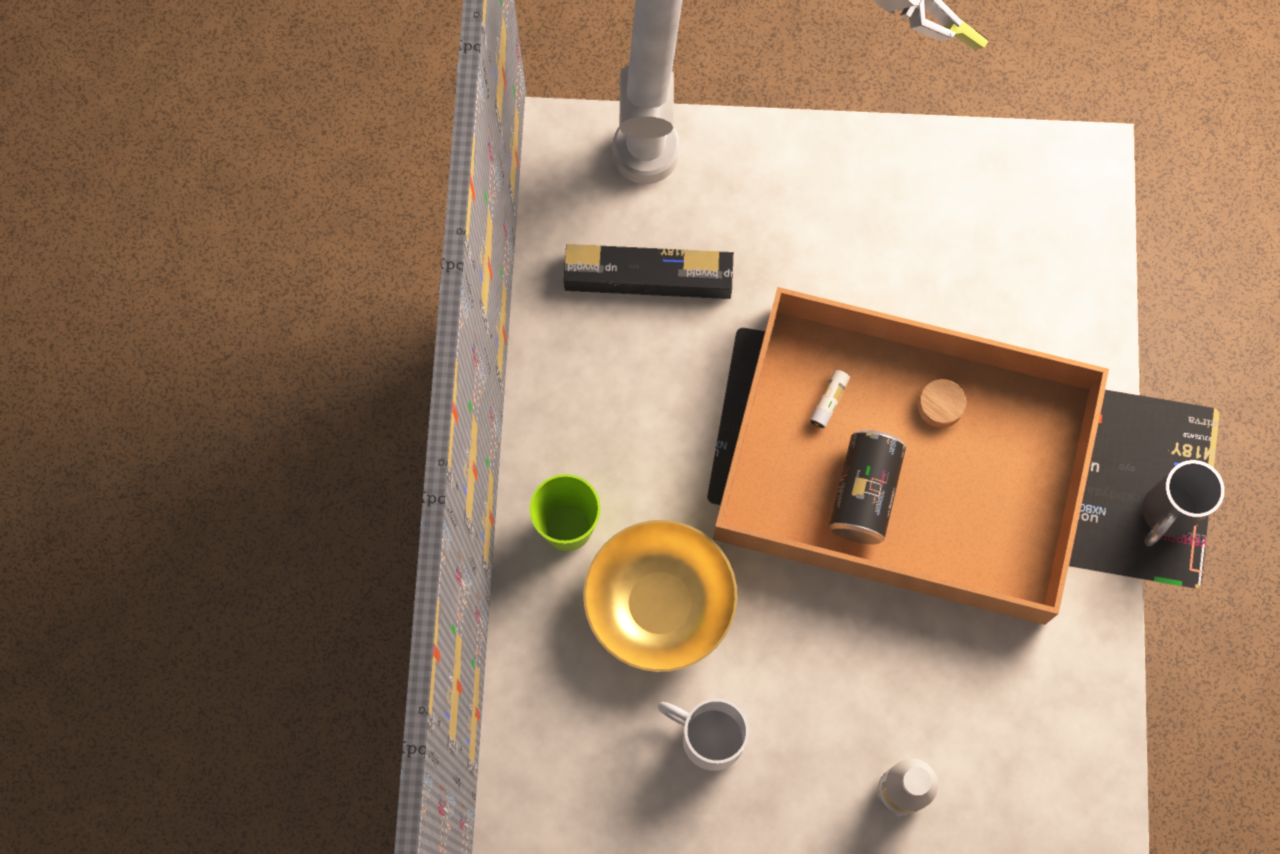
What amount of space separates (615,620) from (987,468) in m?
0.480

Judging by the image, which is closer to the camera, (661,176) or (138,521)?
(661,176)

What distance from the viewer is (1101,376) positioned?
2.247m

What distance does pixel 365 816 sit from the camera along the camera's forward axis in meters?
2.932

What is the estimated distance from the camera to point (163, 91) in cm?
325.4

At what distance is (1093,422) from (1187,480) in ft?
0.443

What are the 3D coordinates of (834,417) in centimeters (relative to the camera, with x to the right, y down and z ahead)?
(23.4, -1.1, 230.1)

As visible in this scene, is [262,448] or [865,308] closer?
[865,308]

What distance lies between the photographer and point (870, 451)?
222.3cm

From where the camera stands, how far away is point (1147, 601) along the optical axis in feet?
9.909

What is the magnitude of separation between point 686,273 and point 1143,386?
111.1cm

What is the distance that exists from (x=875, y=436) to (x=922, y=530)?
0.433 feet

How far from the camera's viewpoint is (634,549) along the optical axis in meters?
2.238

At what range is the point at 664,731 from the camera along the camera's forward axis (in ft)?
7.233

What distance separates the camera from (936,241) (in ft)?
7.757

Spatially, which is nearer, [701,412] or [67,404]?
[701,412]

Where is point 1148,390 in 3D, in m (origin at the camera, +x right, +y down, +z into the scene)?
(0.826, -0.059, 3.112)

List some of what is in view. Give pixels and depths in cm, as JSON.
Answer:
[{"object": "mug", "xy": [711, 732], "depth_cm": 220.0}, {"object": "box", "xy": [648, 271], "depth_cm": 231.5}]
